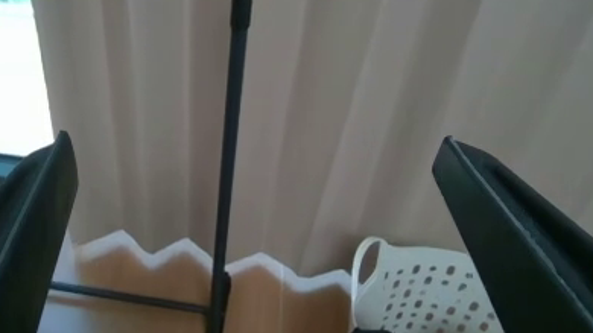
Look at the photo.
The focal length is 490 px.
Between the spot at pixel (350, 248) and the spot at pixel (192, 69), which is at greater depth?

Farther: the spot at pixel (350, 248)

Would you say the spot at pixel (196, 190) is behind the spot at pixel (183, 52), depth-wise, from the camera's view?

Yes

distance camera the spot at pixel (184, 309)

It's roughly 114.7 cm from the lens.

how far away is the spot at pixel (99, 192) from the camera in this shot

It's roughly 115.7 cm from the lens.

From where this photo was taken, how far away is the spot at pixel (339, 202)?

It's roughly 117.3 cm from the lens.

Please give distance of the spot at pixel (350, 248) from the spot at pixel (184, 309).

~43.9 cm

